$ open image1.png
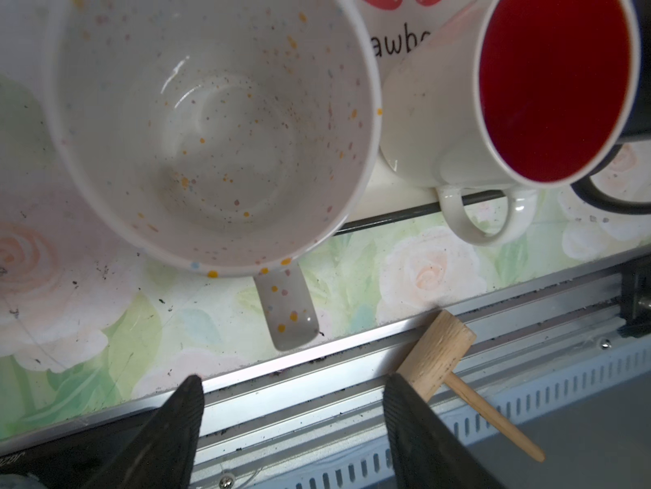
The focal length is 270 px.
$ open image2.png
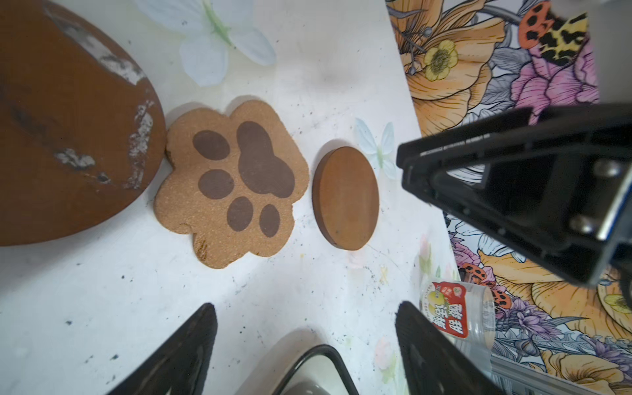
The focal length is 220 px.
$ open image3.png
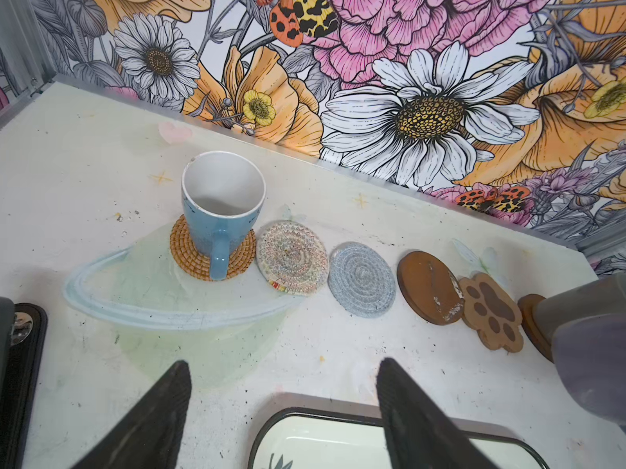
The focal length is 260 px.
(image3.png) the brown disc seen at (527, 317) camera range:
47.7 cm
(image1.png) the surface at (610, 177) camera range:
26.4 cm
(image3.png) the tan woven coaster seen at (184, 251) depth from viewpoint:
30.7 cm
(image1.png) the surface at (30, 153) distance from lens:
13.0 cm
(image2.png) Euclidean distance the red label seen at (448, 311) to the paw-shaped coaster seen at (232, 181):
36.3 cm
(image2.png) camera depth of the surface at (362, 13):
32.4 cm
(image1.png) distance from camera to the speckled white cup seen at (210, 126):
15.1 cm
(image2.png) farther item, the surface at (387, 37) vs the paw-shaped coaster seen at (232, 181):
The surface at (387, 37)
